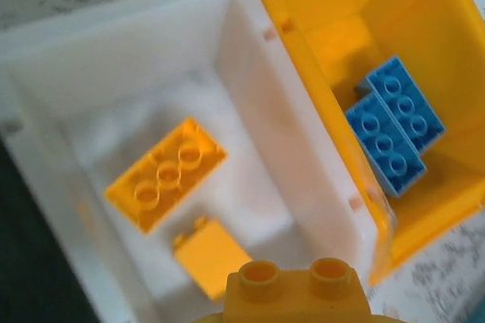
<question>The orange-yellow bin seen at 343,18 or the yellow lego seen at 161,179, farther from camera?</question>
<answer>orange-yellow bin</answer>
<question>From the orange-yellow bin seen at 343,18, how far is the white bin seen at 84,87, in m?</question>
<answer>0.182</answer>
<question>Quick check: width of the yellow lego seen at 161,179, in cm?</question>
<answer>3.1</answer>
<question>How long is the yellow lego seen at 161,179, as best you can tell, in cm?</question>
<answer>6.3</answer>
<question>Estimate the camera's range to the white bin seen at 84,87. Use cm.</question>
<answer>18.9</answer>
